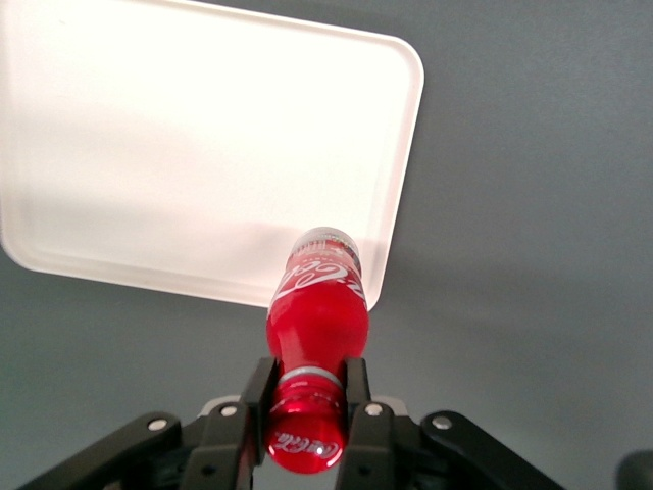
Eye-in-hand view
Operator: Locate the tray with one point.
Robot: [184, 143]
